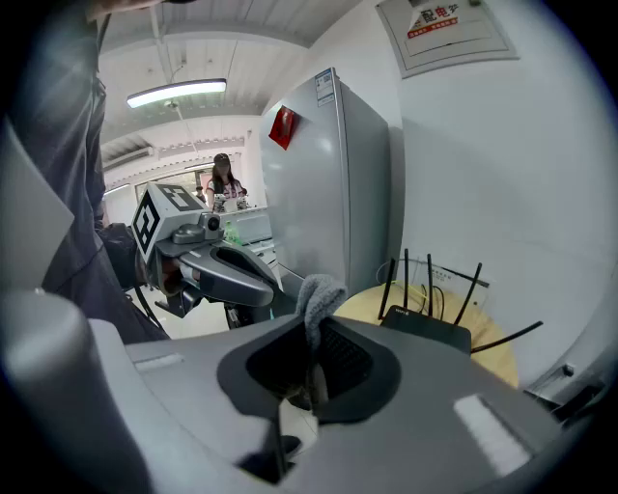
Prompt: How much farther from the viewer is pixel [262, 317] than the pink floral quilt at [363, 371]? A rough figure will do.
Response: I can't answer that: there isn't a pink floral quilt in the photo.

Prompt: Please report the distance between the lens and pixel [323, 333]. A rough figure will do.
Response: That's 9cm.

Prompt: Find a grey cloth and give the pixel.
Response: [319, 292]

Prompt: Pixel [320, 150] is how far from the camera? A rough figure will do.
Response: 44cm from the camera.

